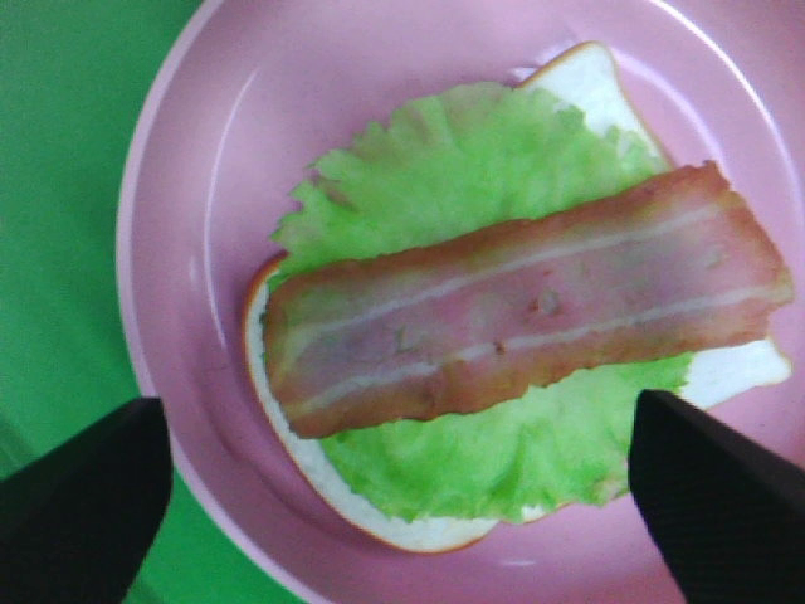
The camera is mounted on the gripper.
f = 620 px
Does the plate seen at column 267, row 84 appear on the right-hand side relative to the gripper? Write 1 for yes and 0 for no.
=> 0
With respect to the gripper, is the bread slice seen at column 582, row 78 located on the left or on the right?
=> right
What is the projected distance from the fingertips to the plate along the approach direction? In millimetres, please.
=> 81 millimetres
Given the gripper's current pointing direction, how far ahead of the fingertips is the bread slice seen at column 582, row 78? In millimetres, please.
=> 76 millimetres
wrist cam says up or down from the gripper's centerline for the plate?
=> up
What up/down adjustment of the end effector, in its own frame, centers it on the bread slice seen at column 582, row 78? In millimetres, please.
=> 62 millimetres up
